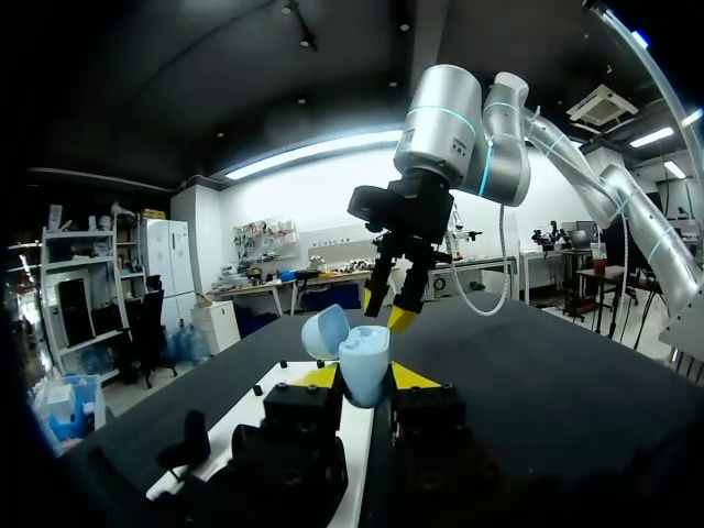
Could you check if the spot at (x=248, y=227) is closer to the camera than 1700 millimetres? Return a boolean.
false
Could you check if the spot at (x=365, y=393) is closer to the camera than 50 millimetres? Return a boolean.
false
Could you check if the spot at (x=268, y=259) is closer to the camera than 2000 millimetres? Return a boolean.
false
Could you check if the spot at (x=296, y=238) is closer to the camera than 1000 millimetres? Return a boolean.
false
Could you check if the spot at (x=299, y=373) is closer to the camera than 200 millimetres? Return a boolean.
false
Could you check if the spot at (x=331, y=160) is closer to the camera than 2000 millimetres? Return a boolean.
false
